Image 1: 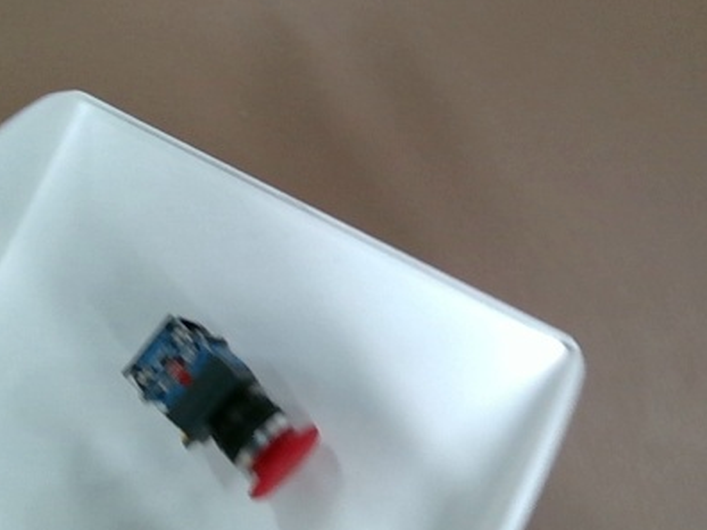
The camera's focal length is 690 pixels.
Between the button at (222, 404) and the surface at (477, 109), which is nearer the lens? The button at (222, 404)
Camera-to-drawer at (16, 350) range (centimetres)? 32.5 cm
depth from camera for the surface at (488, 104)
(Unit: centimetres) 44.1 cm
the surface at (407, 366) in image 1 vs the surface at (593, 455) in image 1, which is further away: The surface at (593, 455) in image 1
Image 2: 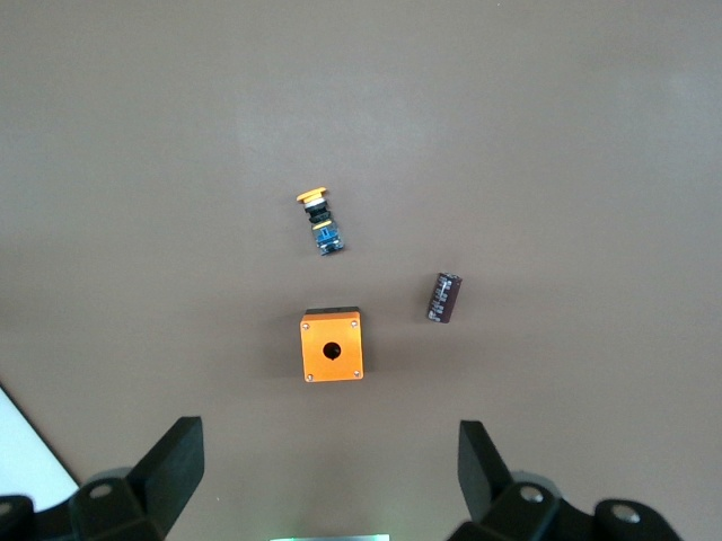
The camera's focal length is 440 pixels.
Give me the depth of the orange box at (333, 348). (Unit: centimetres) 54.3 cm
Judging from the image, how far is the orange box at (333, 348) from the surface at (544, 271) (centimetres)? 29.6 cm
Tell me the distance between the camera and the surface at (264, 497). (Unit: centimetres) 63.0 cm
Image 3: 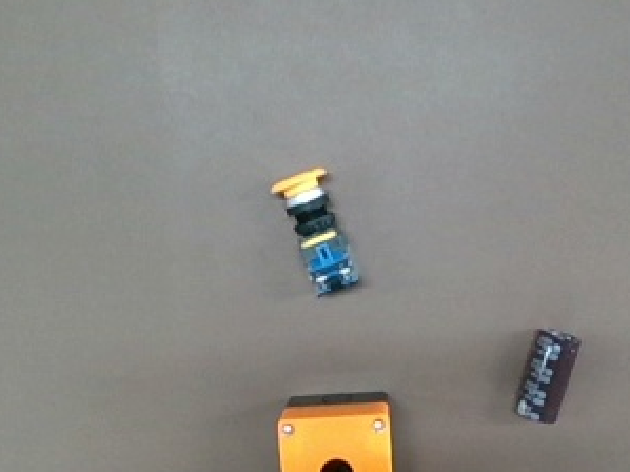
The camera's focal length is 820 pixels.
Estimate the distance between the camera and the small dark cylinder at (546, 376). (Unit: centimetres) 53.7 cm
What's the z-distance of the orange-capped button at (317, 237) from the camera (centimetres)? 53.5 cm
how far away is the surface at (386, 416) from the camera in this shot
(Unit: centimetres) 51.2 cm
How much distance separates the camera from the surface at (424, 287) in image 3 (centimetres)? 56.3 cm
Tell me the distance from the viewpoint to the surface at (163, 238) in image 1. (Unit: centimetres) 32.2 cm
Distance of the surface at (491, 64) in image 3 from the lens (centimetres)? 55.0 cm
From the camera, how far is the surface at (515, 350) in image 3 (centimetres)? 56.1 cm
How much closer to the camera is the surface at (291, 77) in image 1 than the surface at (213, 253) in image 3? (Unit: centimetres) 11.1 cm
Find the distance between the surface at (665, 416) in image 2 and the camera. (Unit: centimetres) 61.9 cm
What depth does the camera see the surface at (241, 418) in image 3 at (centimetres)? 58.1 cm
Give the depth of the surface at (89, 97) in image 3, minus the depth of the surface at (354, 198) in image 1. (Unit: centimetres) 12.5 cm
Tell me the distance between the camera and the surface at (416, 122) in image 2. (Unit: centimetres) 54.4 cm
